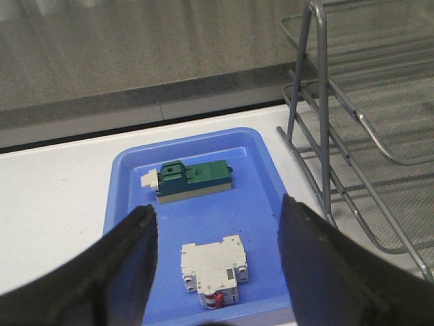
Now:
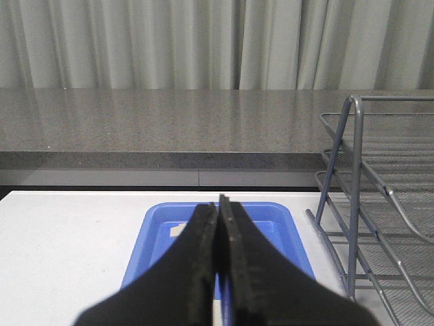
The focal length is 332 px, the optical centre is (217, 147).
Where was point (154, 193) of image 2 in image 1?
[117, 137]
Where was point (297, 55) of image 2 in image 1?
out of view
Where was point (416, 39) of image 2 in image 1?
out of view
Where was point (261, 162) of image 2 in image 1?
[224, 84]
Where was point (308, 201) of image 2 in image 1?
[278, 116]
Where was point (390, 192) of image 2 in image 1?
[361, 116]
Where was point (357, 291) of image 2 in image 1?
[331, 205]
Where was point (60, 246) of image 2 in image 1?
[30, 215]
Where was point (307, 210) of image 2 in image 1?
[278, 128]
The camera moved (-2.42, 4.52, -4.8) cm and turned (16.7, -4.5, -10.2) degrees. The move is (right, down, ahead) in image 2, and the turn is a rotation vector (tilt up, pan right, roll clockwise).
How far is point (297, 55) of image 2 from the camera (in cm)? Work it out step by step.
In image 1: out of view, so can't triangulate
Estimated depth ~ 124.9 cm
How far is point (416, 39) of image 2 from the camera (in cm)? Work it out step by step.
In image 1: out of view, so can't triangulate
Estimated depth ~ 121.6 cm
